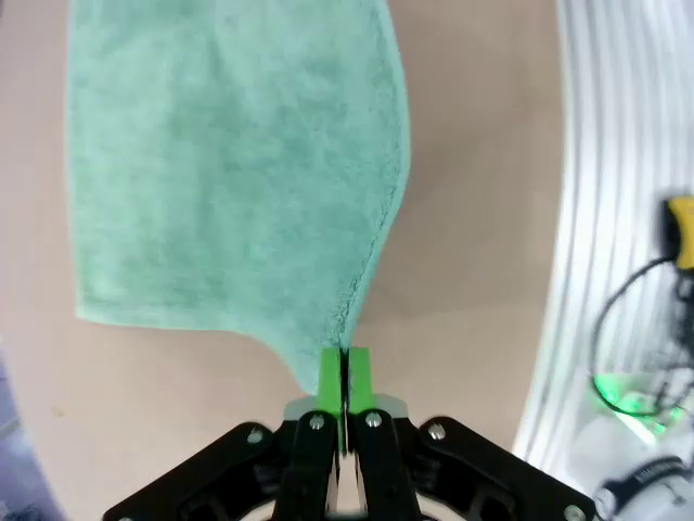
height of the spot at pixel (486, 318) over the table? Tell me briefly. Relative to the table, the height of the spot at pixel (486, 318) is 0 millimeters.
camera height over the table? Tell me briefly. The camera is 274 millimeters above the table.
